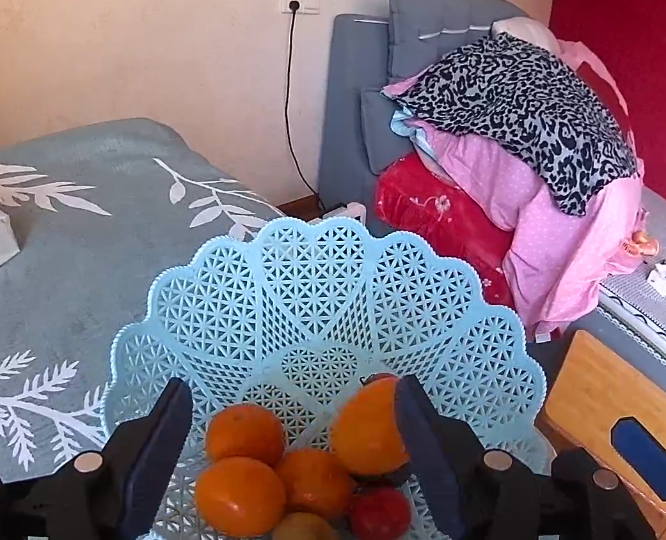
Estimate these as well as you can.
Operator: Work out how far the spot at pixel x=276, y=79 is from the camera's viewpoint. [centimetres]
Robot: 127.6 cm
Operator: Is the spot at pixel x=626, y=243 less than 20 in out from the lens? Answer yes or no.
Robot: No
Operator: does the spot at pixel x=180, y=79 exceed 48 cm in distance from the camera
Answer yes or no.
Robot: Yes
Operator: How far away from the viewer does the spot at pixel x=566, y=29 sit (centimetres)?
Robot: 239.6 cm
